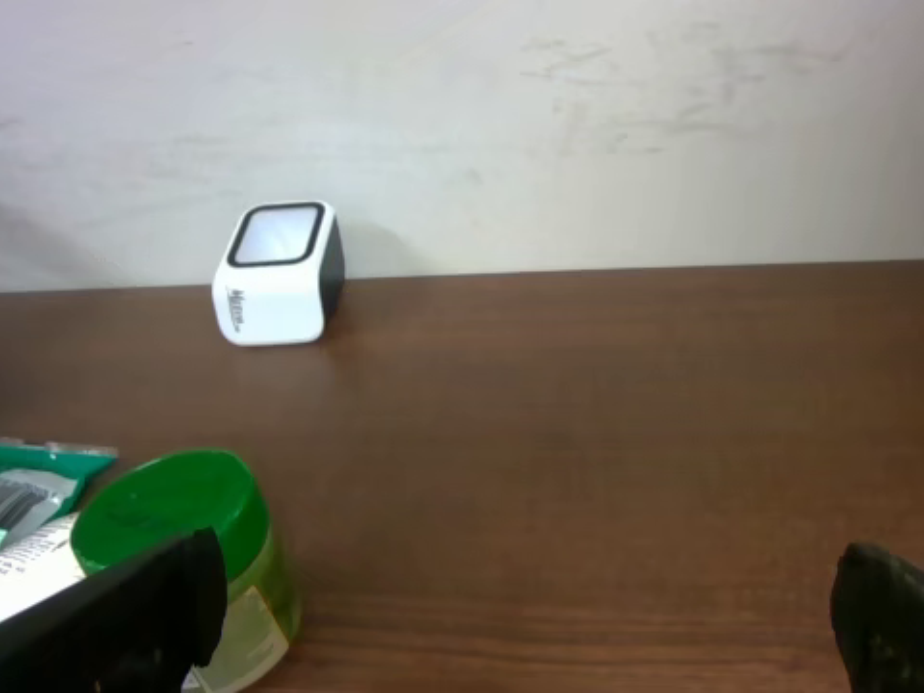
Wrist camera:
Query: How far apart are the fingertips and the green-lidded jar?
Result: 0.197 metres
